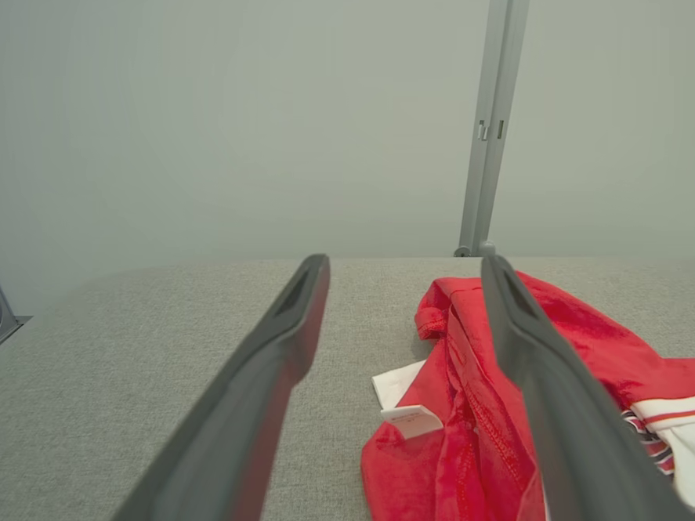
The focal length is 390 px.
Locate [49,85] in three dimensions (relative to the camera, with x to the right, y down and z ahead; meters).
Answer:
(-0.503, -0.298, 0.676)

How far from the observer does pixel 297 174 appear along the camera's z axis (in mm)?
741

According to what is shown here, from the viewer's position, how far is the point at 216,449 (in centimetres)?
6.2

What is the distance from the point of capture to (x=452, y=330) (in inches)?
10.69

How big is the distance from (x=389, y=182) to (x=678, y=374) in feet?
1.86

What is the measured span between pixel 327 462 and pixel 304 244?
0.59m

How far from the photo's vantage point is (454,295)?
27.5 cm

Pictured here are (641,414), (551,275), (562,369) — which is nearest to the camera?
(562,369)

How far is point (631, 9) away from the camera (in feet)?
1.94

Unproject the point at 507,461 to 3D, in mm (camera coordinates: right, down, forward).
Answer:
(79, 100, 183)

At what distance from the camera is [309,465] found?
24.8 centimetres

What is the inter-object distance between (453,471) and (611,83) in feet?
2.55

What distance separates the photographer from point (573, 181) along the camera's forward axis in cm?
74.3

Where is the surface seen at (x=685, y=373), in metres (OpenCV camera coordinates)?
(0.255, 0.087, 0.258)

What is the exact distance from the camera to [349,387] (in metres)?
0.30

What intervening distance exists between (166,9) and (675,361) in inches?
31.87

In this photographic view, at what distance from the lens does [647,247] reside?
31.91 inches

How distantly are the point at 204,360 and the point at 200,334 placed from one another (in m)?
0.04

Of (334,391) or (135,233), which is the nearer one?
(334,391)

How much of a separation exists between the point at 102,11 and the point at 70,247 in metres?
0.45

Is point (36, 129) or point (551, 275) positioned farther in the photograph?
point (36, 129)

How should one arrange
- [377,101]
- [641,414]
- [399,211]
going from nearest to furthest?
[641,414] → [377,101] → [399,211]

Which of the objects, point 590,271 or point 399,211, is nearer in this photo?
point 590,271
